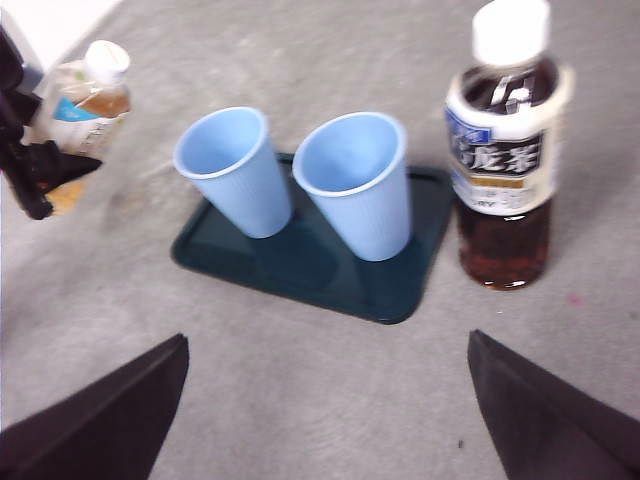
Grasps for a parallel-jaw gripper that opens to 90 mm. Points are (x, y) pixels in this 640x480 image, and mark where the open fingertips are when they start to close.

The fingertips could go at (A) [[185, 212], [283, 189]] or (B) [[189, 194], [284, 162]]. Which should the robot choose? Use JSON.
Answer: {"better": "B", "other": "slips"}

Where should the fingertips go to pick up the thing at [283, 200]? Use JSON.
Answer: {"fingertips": [[188, 190], [282, 165]]}

